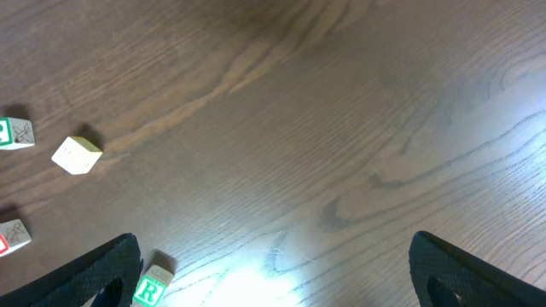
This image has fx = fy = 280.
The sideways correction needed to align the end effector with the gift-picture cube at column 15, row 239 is 28.0 centimetres left.
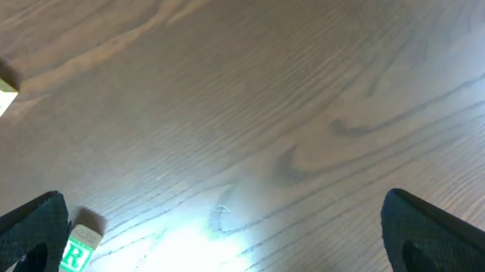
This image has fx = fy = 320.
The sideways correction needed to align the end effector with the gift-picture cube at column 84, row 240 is 13.0 centimetres left.
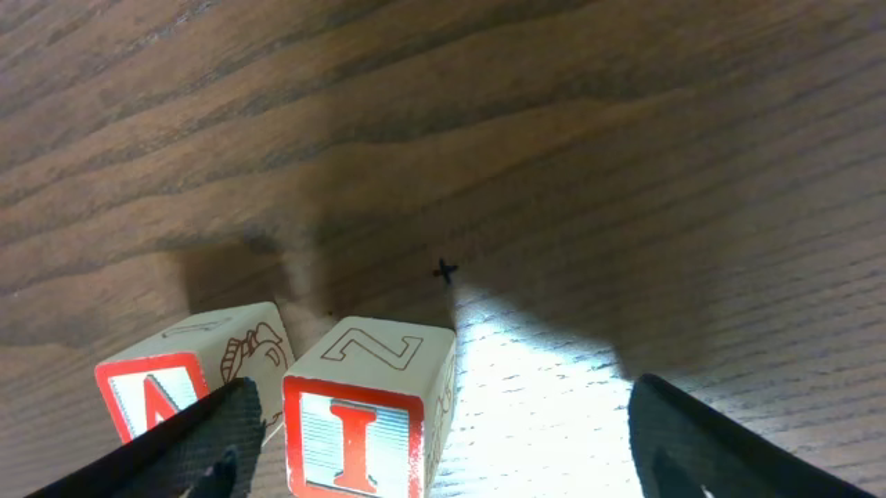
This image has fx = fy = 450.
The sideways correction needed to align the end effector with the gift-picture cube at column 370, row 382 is 1.3 centimetres left.
